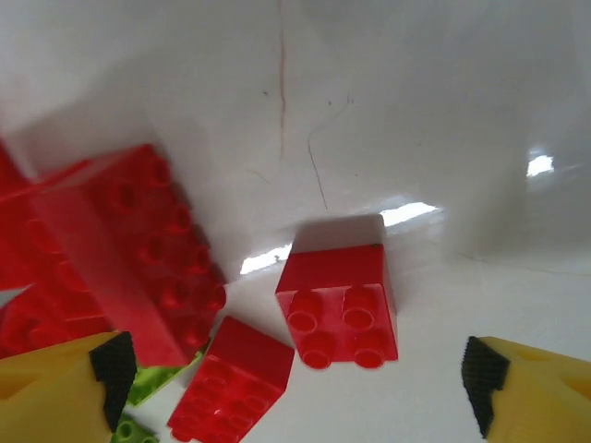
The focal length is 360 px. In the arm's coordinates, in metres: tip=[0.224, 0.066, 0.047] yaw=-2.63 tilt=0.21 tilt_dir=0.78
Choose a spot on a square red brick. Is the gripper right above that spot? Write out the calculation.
Square red brick: pixel (339, 309)
Where the gripper would land: (307, 318)
Error right in the image ~ 0.009 m
Error up in the image ~ 0.002 m
Image right, in the arm's axes = (cos(yaw), sin(yaw)) = (cos(-2.63), sin(-2.63)) = (-0.872, -0.490)
Image up, in the arm's axes = (-sin(yaw), cos(yaw)) = (0.490, -0.872)
Move = error right * image right + error up * image up = 0.009 * (-0.872, -0.490) + 0.002 * (0.490, -0.872) = (-0.007, -0.006) m
Goal = tip + move = (0.224, 0.066) + (-0.007, -0.006) = (0.217, 0.060) m
Distance to move = sqrt((-0.007)**2 + (-0.006)**2) = 0.009 m
Lined up (within 0.02 m)? 0.009 < 0.02, so yes
